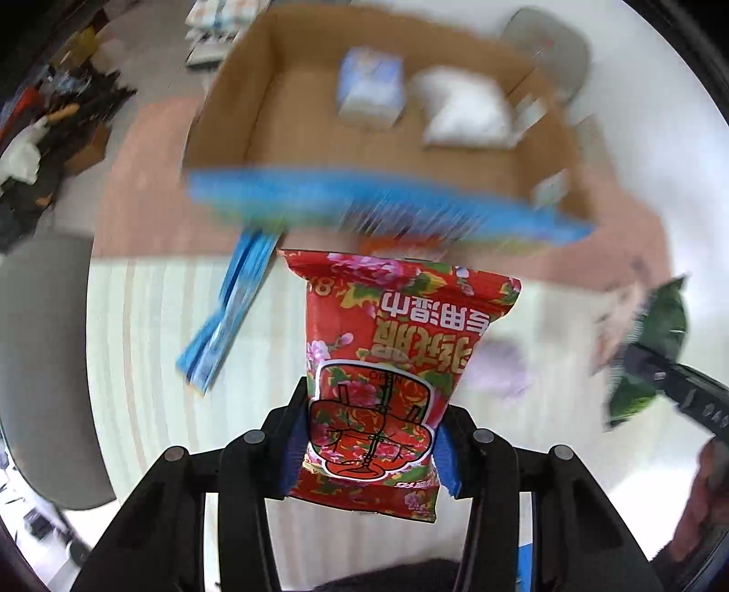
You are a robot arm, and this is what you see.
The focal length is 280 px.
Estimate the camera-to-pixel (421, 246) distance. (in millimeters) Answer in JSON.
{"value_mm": 283}
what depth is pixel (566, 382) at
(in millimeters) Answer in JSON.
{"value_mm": 316}
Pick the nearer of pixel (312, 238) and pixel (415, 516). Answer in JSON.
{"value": "pixel (415, 516)"}
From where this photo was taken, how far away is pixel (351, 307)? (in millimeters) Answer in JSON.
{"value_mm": 84}
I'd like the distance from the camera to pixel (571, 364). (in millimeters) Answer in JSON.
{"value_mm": 319}
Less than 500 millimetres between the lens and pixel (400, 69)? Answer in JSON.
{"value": true}
